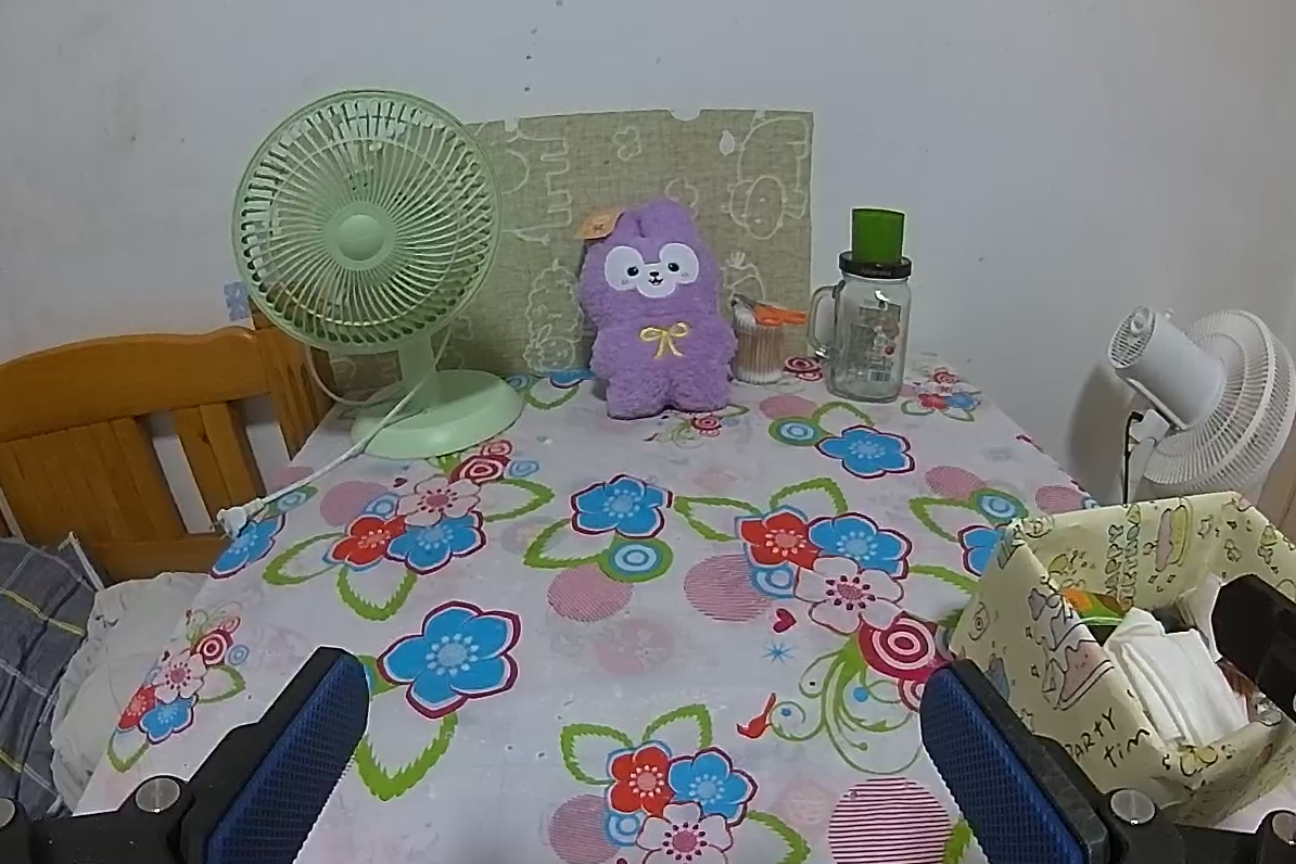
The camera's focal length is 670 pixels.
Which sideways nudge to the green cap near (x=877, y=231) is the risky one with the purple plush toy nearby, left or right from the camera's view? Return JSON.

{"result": "left"}

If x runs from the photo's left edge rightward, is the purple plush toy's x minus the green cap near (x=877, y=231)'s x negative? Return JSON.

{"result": "yes"}

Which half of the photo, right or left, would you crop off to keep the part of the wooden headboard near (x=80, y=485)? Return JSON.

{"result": "right"}

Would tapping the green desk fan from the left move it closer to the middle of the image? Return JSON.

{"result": "yes"}

